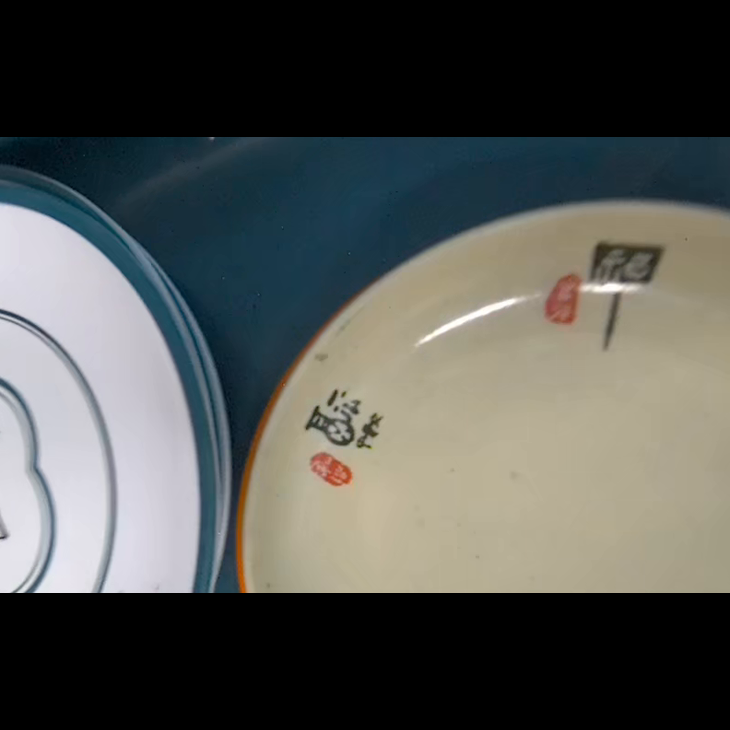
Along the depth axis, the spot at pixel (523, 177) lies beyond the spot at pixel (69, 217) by 3.7 cm.
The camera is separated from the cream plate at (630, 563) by 17.6 cm.
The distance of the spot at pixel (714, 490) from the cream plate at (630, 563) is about 2.3 cm.
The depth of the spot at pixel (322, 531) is 17.9 cm.
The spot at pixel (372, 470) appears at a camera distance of 18.2 cm.
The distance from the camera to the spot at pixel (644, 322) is 18.0 cm.
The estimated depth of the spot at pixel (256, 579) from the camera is 16.8 cm.
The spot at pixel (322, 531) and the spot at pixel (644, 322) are 8.9 cm apart.
